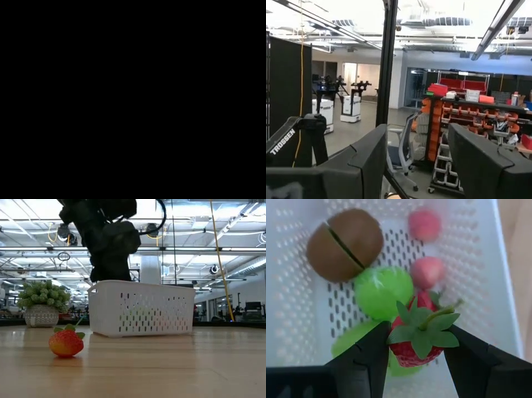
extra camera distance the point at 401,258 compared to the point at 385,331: 0.101 m
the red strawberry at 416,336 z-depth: 0.082 m
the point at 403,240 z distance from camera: 0.194 m
